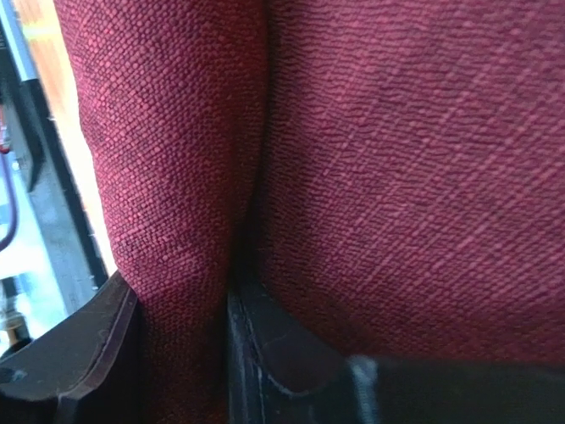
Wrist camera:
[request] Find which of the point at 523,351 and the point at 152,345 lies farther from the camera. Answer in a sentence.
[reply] In this photo, of the point at 523,351 and the point at 152,345, the more distant one is the point at 152,345.
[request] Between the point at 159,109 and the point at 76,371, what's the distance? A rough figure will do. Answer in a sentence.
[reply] A string stretched from the point at 159,109 to the point at 76,371 would measure 0.05 metres.
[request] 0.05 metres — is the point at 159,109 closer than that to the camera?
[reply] No.
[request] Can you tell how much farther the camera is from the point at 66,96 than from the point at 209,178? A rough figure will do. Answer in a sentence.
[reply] From the viewpoint, the point at 66,96 is farther than the point at 209,178 by approximately 0.16 metres.
